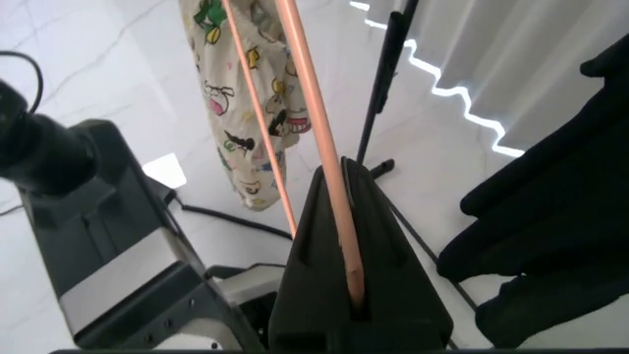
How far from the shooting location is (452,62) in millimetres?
1315

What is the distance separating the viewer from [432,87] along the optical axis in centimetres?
146.3

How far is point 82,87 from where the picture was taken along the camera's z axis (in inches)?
56.89

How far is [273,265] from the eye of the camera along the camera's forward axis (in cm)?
90.3

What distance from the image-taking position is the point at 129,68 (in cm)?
146.3

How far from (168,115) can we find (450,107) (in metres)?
1.233

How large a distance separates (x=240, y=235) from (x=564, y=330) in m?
1.144

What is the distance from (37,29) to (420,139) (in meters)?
1.976

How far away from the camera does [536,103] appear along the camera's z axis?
1084mm

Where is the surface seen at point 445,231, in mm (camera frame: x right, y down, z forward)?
(503, 202, 1204)

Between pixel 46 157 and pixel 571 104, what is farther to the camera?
pixel 571 104

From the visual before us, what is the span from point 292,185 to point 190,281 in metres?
0.906

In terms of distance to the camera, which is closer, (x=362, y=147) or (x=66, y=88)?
(x=362, y=147)

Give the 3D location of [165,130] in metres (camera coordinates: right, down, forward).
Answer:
(-0.617, -0.201, 1.329)

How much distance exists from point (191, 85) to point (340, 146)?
2.343 feet

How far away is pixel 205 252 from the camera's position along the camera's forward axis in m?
1.155

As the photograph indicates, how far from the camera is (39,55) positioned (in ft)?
5.038

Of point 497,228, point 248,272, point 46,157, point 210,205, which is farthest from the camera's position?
point 210,205

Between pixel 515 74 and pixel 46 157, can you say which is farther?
pixel 515 74

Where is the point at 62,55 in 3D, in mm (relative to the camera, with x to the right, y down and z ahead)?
(-1217, -597, 1525)

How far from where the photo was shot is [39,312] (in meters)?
1.026

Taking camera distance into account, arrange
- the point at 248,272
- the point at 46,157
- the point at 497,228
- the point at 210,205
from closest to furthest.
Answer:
the point at 46,157, the point at 497,228, the point at 248,272, the point at 210,205

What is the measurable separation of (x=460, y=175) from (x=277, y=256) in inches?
31.24
